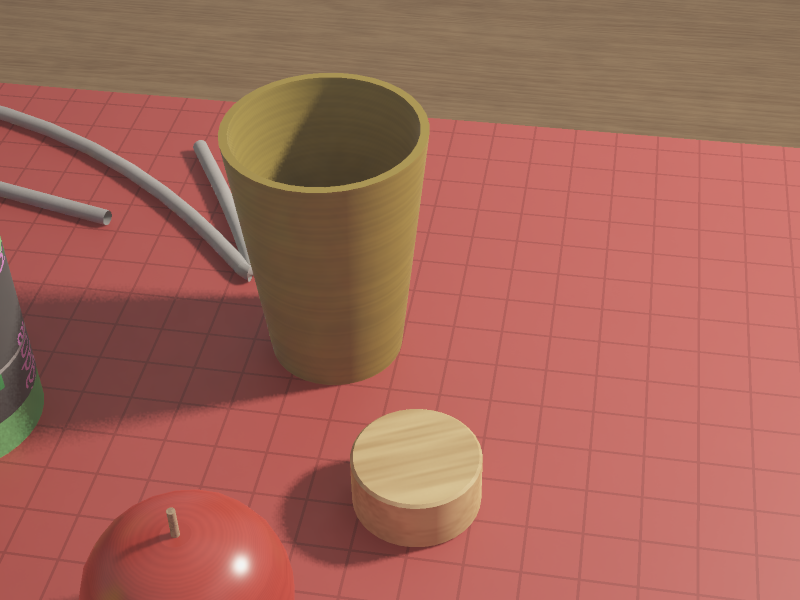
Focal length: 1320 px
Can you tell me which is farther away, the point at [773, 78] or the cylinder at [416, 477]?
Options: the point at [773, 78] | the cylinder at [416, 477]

the point at [773, 78]

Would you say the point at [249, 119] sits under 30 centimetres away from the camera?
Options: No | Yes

No

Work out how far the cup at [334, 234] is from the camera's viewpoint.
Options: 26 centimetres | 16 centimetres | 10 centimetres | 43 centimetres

43 centimetres

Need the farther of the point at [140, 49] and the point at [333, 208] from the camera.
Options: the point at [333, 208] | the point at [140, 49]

the point at [140, 49]

